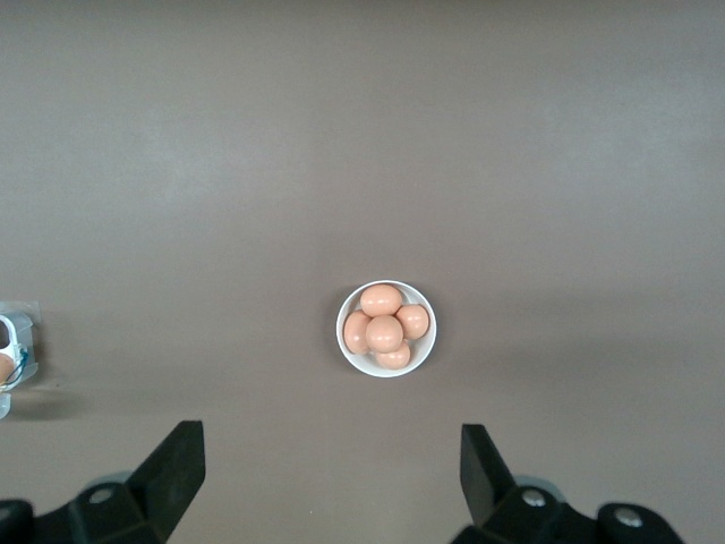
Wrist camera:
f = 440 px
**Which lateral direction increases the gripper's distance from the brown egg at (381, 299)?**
Left

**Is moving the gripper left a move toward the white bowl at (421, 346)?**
No

